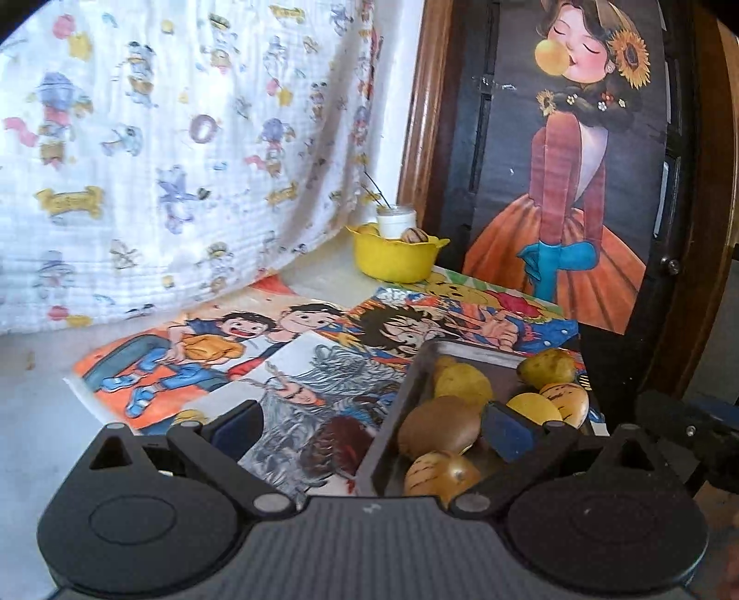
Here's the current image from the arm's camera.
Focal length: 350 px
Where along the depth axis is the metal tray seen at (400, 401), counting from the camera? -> Roughly 0.303 m
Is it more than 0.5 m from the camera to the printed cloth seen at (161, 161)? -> No
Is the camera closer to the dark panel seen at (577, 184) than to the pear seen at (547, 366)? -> No
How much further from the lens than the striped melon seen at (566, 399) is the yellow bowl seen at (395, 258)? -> Roughly 0.381 m
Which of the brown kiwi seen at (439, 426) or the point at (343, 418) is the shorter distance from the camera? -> The brown kiwi seen at (439, 426)
